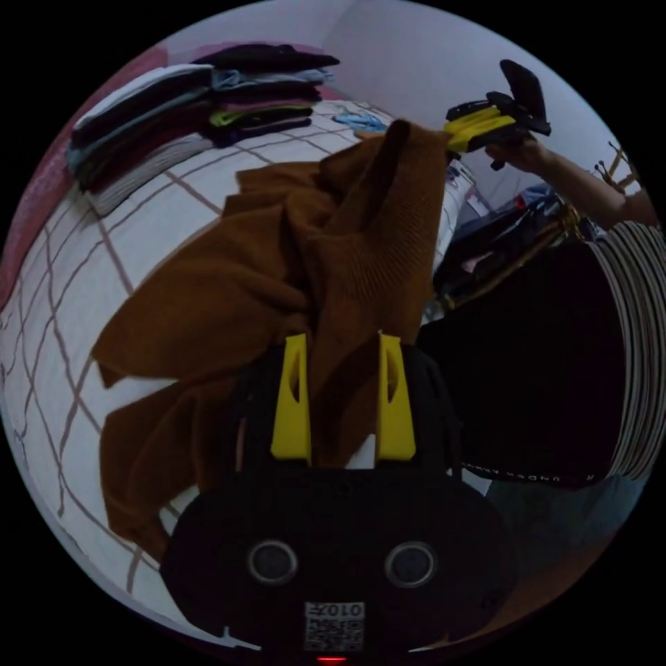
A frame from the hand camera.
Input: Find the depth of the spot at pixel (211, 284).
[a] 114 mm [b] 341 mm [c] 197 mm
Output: [c]
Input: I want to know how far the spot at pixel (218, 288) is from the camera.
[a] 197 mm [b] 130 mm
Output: [a]
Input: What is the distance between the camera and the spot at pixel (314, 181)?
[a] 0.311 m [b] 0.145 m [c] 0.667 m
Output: [a]
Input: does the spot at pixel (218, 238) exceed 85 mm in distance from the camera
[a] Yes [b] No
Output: [a]
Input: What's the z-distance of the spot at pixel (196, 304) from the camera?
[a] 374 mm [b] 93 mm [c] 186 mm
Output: [c]
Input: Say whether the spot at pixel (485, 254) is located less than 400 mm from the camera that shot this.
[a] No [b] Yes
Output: [a]
